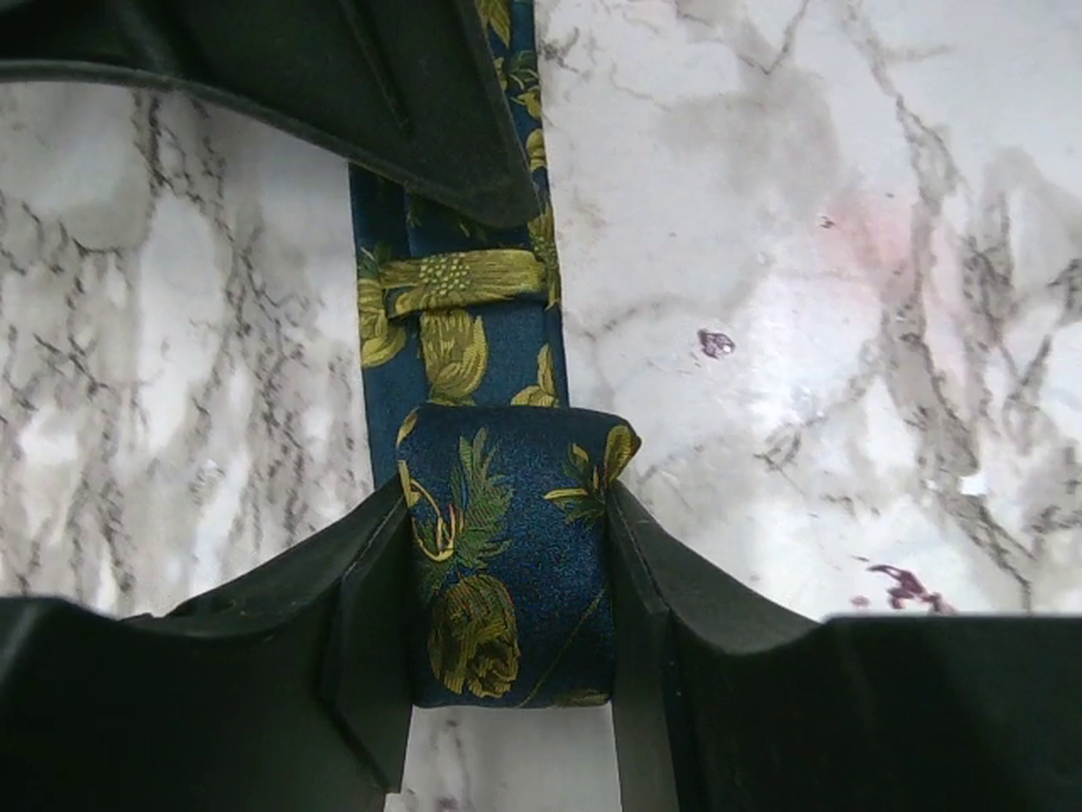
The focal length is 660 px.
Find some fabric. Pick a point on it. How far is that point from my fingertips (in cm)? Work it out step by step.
Where the fingertips would meet: at (517, 497), depth ~ 14.9 cm
Fabric: at (504, 482), depth ~ 12.0 cm
Ahead = object depth - fingertip depth = 12.0 - 14.9 = -2.9 cm
Right of the fingertips ~ -0.1 cm
Down from the fingertips ~ -0.6 cm
Straight-line distance = sqrt(ahead**2 + right**2 + down**2) = sqrt((-2.9)**2 + (-0.1)**2 + (-0.6)**2) = 3.0 cm
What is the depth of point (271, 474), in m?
0.175
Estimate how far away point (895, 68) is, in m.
0.200
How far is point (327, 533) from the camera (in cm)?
10.5
